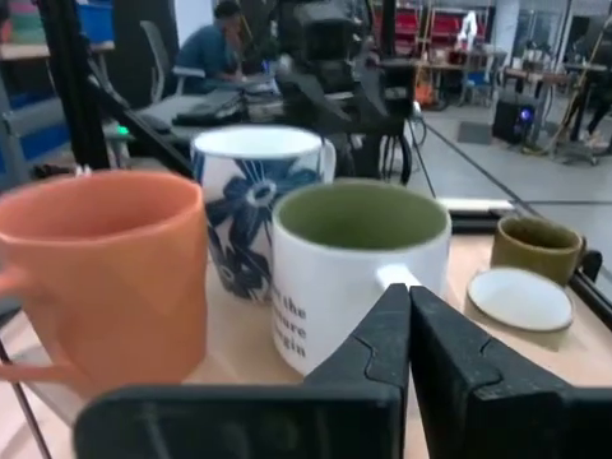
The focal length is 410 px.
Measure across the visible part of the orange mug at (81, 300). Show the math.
Actual size: about 10.8 cm
Endpoints: (81, 176), (81, 394)
Size in pixels = 394 - 176 = 218 px
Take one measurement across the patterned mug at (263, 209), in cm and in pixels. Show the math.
Actual size: about 11.7 cm
Endpoints: (263, 125), (263, 298)
Size in pixels = 298 - 125 = 173 px
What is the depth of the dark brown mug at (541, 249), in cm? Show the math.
Actual size: about 10.3 cm
Endpoints: (495, 237), (580, 260)
Size in pixels = sqrt((580 - 495)^2 + (260 - 237)^2) = 88 px
Distance from the camera = focal length * actual size / size in pixels = 410 * 10.3 / 88 = 48.0 cm
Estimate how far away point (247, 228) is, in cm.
24.5
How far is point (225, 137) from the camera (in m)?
0.257
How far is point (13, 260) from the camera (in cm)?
16.0
